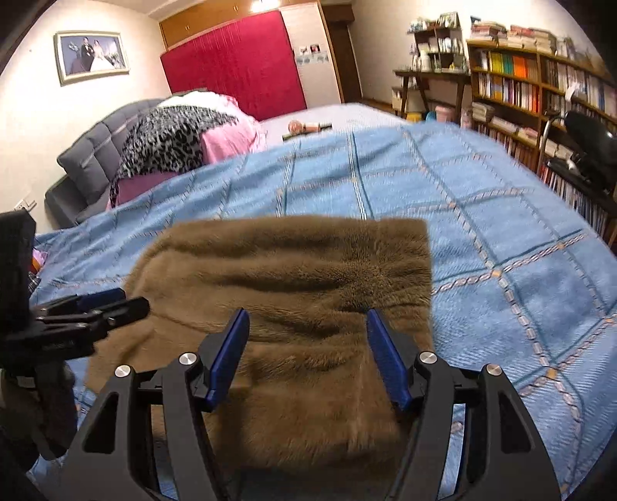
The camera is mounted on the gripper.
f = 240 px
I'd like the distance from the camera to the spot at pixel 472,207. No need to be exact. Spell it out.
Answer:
Ten inches.
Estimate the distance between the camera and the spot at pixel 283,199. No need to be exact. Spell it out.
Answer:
Fifteen inches.
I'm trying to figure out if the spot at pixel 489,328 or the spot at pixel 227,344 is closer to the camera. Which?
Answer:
The spot at pixel 227,344.
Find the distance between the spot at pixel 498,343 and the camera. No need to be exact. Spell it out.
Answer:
Five inches.
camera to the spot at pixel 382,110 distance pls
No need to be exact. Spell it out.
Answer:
One hundred thirty-eight inches.
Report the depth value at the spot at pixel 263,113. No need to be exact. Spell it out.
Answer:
One hundred nine inches.
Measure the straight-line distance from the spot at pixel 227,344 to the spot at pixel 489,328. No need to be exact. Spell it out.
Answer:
Eight inches.
